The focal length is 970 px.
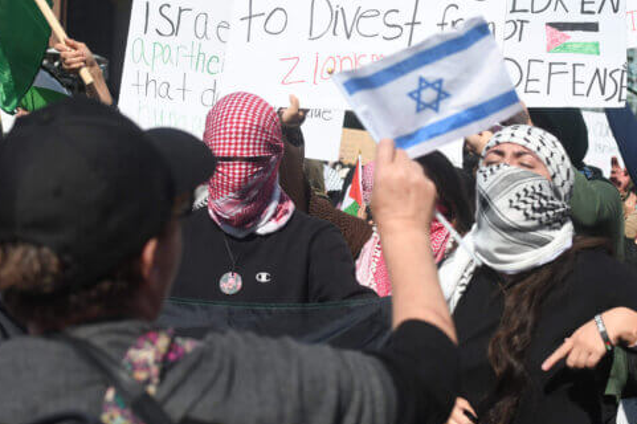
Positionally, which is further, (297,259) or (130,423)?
(297,259)

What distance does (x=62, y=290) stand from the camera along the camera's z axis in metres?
1.33

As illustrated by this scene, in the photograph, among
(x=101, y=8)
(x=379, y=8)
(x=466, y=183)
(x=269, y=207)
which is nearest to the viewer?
(x=466, y=183)

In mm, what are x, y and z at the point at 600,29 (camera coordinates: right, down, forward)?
(1507, -972, 5202)

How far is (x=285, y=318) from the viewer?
2537 mm

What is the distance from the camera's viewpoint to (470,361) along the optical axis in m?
2.98

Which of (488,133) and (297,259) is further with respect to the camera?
(488,133)

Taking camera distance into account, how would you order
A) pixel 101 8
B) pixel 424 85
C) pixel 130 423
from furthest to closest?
1. pixel 101 8
2. pixel 424 85
3. pixel 130 423

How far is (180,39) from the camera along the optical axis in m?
6.48

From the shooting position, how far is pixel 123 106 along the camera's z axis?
6363 millimetres

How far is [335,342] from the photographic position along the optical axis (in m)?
2.30

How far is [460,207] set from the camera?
287 cm

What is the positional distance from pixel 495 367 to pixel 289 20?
2232 millimetres

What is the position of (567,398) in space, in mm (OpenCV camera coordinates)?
(739, 552, 2854)

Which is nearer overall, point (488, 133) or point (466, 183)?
point (466, 183)

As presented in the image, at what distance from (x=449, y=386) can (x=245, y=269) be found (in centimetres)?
198

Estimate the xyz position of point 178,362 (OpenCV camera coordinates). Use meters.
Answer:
(-0.19, 0.21, 1.32)

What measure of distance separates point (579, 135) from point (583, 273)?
288 cm

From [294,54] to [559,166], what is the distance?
1748mm

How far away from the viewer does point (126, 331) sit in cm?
133

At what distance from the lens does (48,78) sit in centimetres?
667

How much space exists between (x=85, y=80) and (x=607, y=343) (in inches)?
88.7

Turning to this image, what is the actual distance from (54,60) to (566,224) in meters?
9.22
